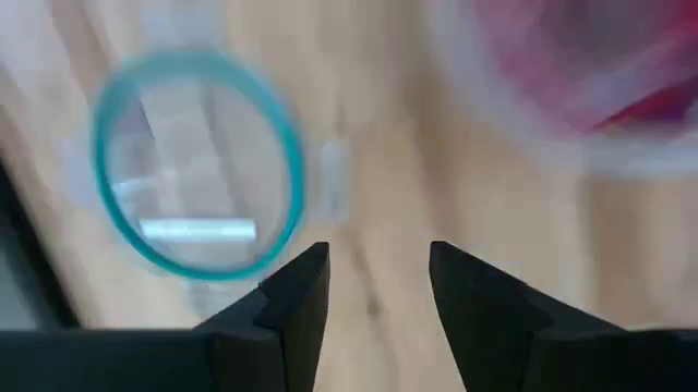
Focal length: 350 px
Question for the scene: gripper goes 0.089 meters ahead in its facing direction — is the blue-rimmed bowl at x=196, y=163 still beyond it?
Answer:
yes
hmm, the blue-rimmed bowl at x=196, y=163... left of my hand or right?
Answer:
left
